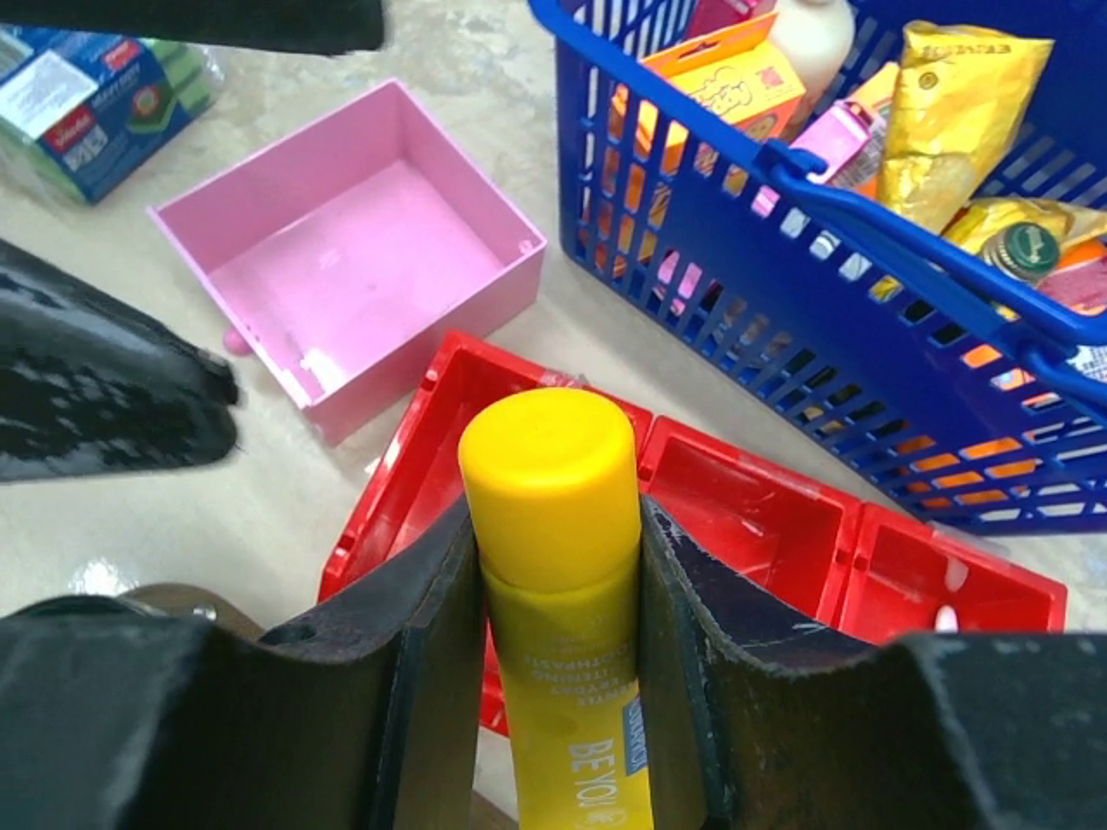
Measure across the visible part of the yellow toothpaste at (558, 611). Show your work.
Physical size ≈ 2.6 cm
Edges: (489, 617), (637, 605)
Size in pixels = sqrt((637 - 489)^2 + (617 - 605)^2) = 148 px
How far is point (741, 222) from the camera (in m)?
0.321
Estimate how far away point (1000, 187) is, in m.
0.480
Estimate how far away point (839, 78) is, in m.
0.475
